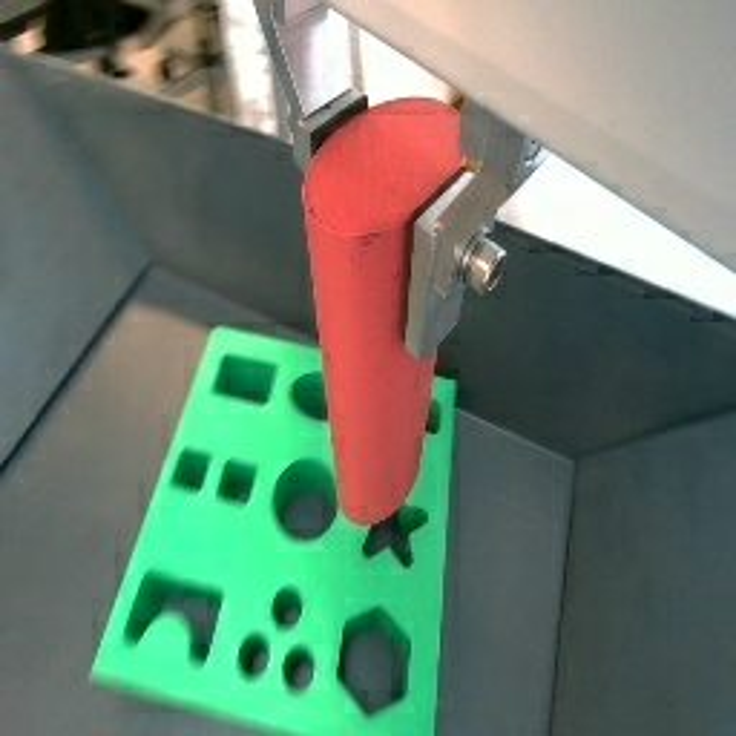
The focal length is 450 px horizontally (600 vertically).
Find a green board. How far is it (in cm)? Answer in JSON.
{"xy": [242, 596], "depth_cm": 32.1}
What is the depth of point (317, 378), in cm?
41.4
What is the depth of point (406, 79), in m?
0.430
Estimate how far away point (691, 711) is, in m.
0.278
